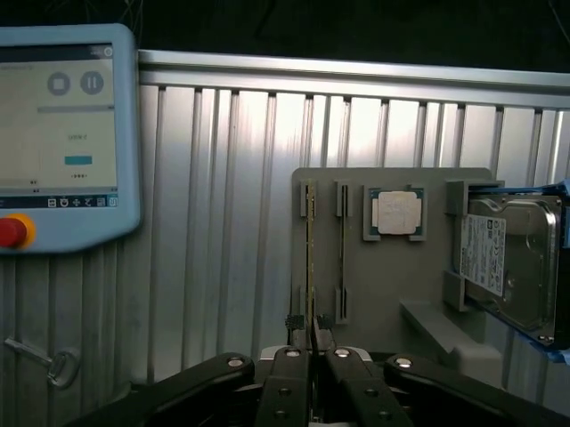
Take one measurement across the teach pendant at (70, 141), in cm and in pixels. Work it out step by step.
True span ≈ 22.6 cm
Edges: (70, 26), (70, 251)
Span in pixels = 251 - 26 = 225 px
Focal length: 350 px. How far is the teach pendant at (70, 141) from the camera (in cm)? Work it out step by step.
Depth = focal length · true span / span in pixels = 350 · 22.6 / 225 = 35.2 cm
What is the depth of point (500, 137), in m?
0.369
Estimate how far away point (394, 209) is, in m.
0.356
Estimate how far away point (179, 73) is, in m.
0.377
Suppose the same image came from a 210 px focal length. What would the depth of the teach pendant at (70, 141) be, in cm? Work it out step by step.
Depth = focal length · true span / span in pixels = 210 · 22.6 / 225 = 21.1 cm
